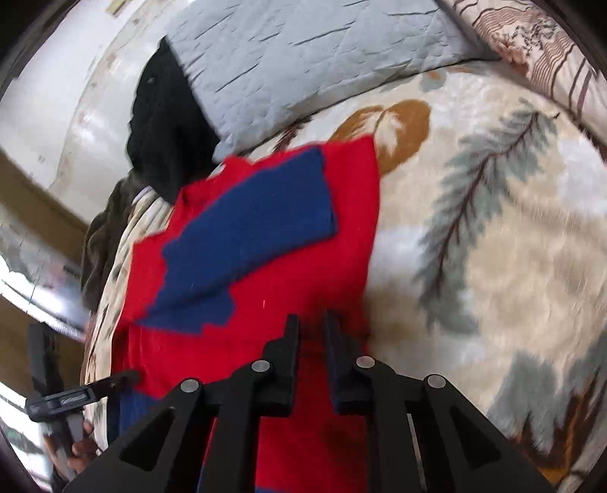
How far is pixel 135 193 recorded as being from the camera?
21.01 inches

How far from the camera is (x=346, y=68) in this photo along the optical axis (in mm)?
222

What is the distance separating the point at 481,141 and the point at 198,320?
269mm

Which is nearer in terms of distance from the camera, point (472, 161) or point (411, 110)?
point (472, 161)

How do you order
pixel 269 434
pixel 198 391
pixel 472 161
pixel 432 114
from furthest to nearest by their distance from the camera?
pixel 432 114
pixel 472 161
pixel 269 434
pixel 198 391

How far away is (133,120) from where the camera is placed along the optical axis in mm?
409

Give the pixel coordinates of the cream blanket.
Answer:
(511, 265)

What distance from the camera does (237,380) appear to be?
0.218 feet

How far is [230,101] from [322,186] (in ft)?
0.76

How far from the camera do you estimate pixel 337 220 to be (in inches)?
5.99

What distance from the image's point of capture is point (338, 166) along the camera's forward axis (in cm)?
17.8

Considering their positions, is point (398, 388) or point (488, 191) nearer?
point (398, 388)

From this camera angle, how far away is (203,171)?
1.233 feet

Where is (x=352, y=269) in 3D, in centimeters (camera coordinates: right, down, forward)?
(2.5, 0.6, 13.3)

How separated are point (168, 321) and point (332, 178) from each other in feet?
0.69

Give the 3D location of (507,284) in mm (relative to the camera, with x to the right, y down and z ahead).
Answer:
(97, 13, 82)

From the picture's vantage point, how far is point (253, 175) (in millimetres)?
199

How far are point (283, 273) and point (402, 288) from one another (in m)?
0.08
